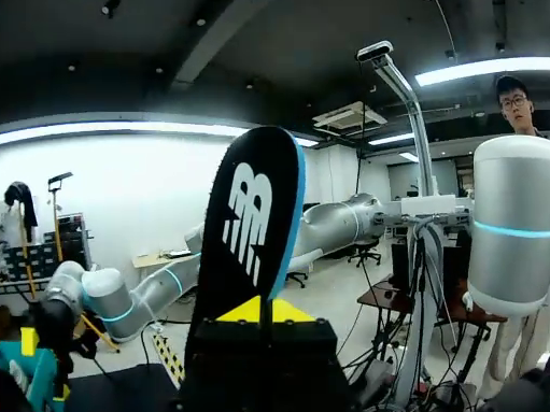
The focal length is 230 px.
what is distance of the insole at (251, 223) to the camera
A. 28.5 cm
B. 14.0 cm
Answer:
B.
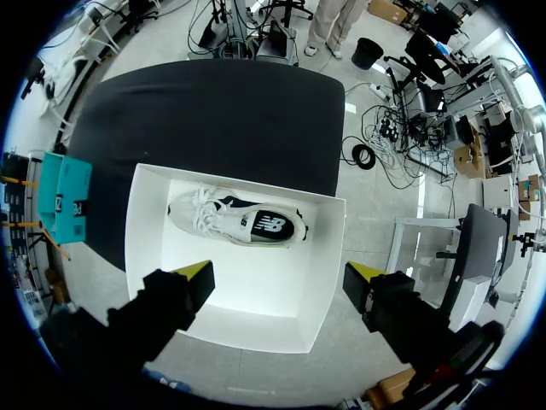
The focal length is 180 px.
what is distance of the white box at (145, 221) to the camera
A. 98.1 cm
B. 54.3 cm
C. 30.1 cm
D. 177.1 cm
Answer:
C.
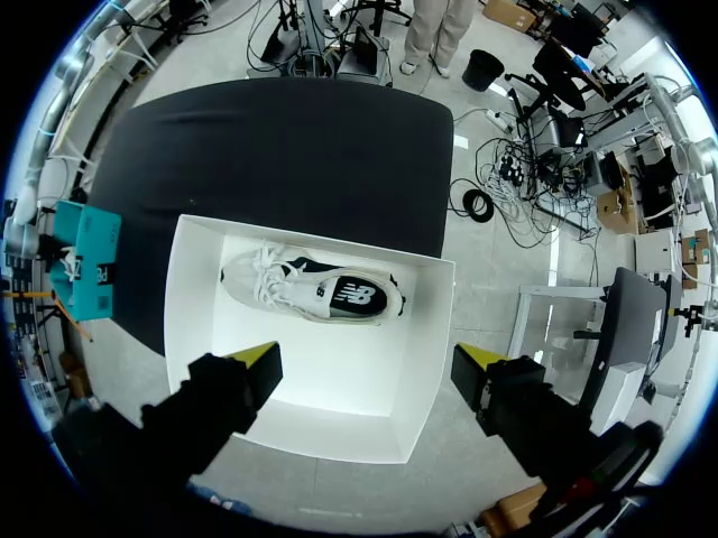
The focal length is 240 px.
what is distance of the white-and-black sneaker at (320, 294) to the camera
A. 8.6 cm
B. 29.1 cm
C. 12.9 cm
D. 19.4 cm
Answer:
B.
